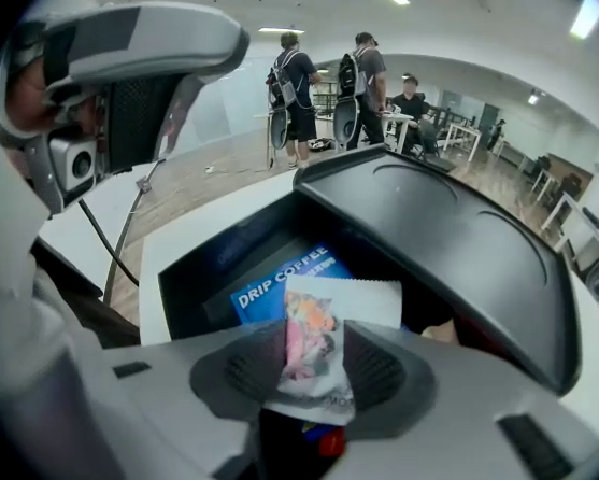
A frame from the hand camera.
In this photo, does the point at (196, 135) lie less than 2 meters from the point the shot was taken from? nope
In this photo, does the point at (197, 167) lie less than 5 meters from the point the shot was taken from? yep
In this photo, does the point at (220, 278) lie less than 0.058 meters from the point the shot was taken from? nope
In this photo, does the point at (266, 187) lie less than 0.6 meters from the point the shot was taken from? yep
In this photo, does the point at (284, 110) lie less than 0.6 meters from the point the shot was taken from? nope
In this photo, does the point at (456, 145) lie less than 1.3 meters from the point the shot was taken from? nope
